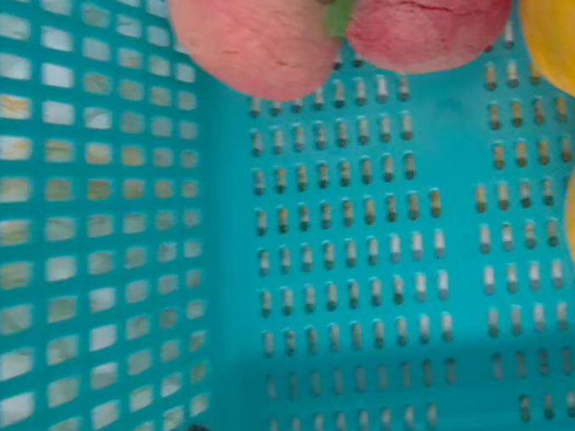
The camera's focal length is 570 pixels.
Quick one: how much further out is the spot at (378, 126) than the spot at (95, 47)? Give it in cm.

3.3cm

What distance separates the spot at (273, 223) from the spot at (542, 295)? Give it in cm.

11.1cm

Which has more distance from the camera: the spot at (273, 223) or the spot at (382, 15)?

the spot at (273, 223)

